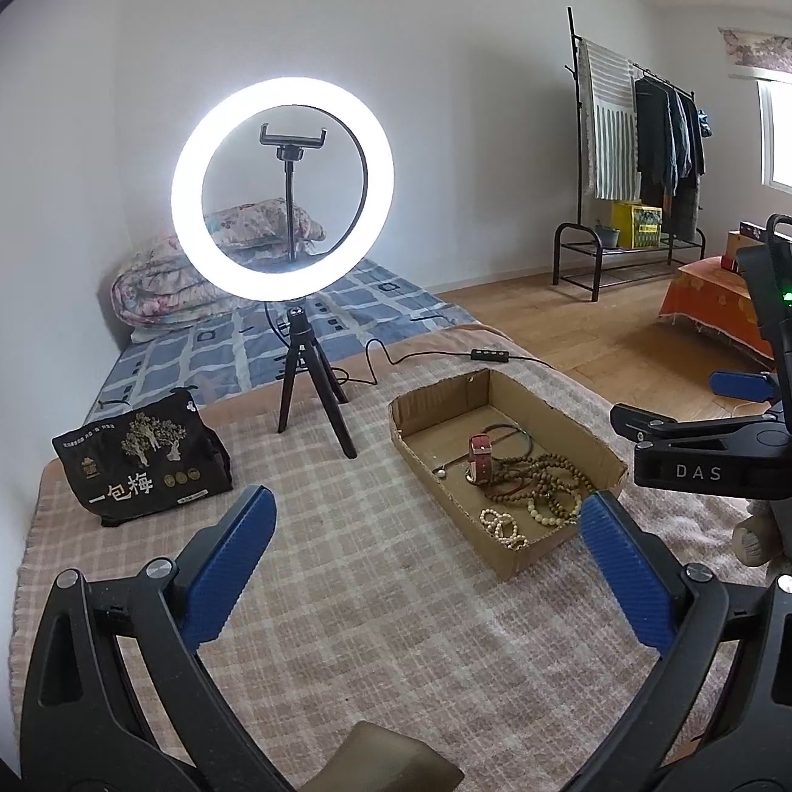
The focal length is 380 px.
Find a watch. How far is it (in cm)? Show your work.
Location: (479, 454)
Edge pixels: (480, 433), (480, 486)
Apparent size = 486 − 433 = 53 px
True size ≈ 5.8 cm
Depth = focal length × true size / apparent size = 380 × 5.8 / 53 = 41.6 cm
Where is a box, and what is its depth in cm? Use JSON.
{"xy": [511, 560], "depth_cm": 28.8}
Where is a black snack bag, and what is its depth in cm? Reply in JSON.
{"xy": [140, 463], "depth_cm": 36.9}
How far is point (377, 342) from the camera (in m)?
0.797
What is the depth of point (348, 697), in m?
0.222
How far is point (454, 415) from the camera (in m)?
0.530
